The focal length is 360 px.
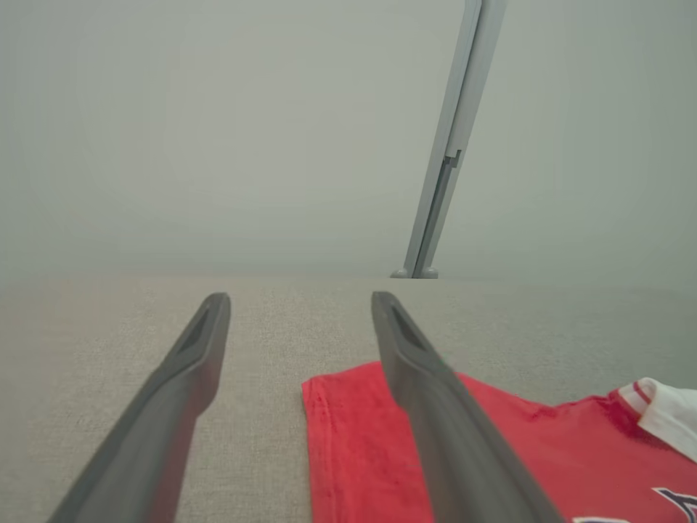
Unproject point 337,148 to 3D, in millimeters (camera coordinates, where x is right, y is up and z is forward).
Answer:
(-20, 209, 671)

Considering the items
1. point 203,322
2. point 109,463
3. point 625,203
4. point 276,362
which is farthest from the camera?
point 625,203

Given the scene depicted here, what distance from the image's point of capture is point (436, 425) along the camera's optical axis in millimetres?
68

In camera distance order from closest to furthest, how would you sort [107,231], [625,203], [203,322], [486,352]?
[203,322] → [486,352] → [107,231] → [625,203]

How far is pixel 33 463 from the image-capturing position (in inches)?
7.59

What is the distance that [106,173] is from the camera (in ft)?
1.918

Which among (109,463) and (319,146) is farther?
(319,146)

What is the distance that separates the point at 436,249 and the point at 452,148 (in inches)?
8.58

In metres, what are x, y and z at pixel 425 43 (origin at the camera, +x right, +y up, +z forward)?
(0.129, 0.372, 0.633)

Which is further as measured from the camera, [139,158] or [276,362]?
[139,158]

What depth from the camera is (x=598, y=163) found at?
81.2cm

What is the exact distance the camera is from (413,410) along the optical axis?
0.255 ft

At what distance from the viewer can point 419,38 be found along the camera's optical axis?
0.627m

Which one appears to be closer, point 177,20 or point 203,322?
point 203,322

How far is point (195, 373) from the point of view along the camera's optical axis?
74 millimetres

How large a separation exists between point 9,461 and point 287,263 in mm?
575

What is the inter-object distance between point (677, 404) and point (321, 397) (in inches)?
9.90

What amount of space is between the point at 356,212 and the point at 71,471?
61.9cm

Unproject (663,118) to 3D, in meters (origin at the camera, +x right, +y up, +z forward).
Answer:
(0.656, 0.298, 0.798)

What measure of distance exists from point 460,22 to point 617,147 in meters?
0.444

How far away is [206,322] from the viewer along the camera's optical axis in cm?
8.7

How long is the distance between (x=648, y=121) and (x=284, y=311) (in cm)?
87.6

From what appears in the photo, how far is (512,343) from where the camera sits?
0.380 meters
